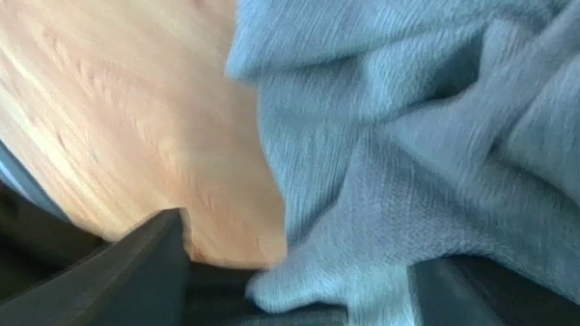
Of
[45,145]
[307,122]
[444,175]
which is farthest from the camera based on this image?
[45,145]

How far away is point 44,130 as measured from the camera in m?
0.393

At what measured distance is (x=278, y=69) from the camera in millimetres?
160

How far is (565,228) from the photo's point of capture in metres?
0.116

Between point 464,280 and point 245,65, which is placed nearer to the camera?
point 464,280

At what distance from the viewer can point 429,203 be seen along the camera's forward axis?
12.6 cm

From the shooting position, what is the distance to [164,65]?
0.792ft

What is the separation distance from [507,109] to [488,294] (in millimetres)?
38

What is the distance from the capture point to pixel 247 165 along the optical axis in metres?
0.231

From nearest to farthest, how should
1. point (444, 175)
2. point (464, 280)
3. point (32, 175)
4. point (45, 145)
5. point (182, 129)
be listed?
point (464, 280) → point (444, 175) → point (182, 129) → point (45, 145) → point (32, 175)

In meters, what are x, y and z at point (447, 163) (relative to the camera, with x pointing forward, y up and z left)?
(0.123, 0.000, -0.031)

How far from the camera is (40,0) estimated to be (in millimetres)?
301

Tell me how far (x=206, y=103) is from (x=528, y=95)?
5.59 inches

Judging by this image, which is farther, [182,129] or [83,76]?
[83,76]

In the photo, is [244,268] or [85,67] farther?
[85,67]

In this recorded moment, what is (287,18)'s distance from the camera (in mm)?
148

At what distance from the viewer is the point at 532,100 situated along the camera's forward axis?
11.2 centimetres

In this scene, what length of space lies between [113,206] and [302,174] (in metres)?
0.224

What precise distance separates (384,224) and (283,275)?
0.059m

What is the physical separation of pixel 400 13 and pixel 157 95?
149 millimetres

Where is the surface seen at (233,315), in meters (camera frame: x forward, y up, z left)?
(0.182, -0.044, 0.016)

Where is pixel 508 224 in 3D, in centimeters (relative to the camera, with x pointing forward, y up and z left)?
(11.6, -1.1, -4.1)

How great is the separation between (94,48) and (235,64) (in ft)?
0.457
